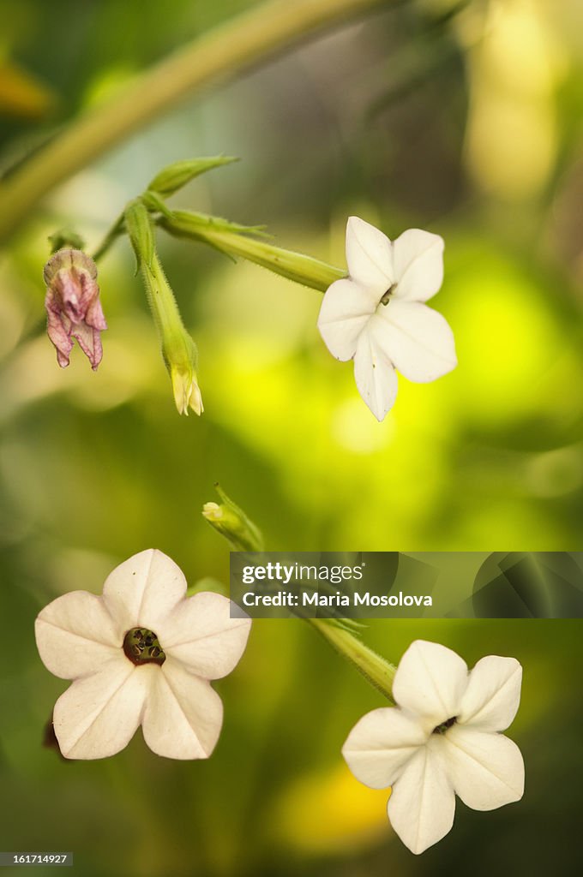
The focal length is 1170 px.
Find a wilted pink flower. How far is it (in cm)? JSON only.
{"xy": [74, 305], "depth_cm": 25.2}
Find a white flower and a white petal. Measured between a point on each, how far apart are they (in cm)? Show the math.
White flower: pixel (140, 662), depth ~ 26.1 cm
White petal: pixel (423, 802), depth ~ 25.8 cm
Gap across the image ~ 7.0 cm
Depth gap = 26.1 - 25.8 = 0.3 cm
Total distance = sqrt(gap across the image**2 + depth gap**2) = sqrt(7.0**2 + 0.3**2) = 7.0 cm
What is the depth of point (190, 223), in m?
0.274
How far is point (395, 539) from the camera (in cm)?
37.2
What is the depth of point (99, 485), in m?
0.384
